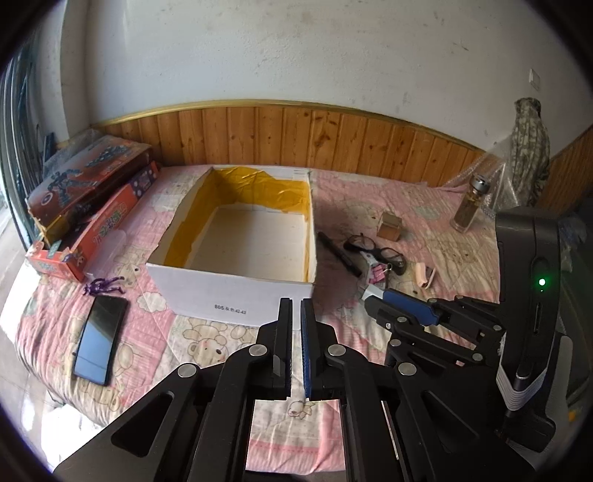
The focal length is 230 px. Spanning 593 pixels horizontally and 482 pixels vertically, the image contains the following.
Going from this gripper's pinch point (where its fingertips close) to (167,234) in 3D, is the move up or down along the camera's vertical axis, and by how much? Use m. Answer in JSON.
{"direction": "up", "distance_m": 0.052}

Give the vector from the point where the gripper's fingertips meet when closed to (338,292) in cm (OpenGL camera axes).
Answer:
(8.1, -4.9, -26.8)

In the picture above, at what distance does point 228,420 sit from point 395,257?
479mm

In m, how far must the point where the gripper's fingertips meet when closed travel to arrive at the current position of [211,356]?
0.240

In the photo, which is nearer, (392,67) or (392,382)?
(392,382)

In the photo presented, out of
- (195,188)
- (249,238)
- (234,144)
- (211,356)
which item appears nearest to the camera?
(211,356)

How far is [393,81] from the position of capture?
539 millimetres

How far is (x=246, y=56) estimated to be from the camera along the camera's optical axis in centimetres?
50.6

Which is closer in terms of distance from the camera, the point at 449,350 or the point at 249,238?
the point at 449,350

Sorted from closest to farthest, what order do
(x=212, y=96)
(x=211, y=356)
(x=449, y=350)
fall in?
(x=449, y=350) → (x=211, y=356) → (x=212, y=96)

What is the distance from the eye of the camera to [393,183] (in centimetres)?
75.0

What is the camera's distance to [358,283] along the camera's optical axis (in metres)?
0.416

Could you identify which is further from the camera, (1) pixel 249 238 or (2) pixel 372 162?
(2) pixel 372 162

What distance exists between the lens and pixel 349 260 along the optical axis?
0.444 m

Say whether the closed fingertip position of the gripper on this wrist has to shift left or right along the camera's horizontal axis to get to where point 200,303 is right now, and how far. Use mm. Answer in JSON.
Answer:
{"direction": "left", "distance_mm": 134}

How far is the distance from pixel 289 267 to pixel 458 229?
1.813ft

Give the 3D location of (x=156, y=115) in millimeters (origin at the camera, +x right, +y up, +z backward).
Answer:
(-484, 461, -607)

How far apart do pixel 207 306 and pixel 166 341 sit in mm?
99

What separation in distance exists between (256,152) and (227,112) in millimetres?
177

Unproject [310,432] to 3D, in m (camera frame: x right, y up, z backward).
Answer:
(0.022, -0.241, -0.222)

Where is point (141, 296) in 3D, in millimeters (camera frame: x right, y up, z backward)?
(-282, -95, -349)

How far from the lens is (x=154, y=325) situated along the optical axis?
0.314 metres

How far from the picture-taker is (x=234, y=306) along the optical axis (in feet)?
0.994

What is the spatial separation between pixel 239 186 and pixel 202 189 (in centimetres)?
9.2

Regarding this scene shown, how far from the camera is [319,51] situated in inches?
19.53

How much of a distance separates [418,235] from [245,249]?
0.437 m

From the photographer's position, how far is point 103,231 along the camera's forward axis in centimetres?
42.0
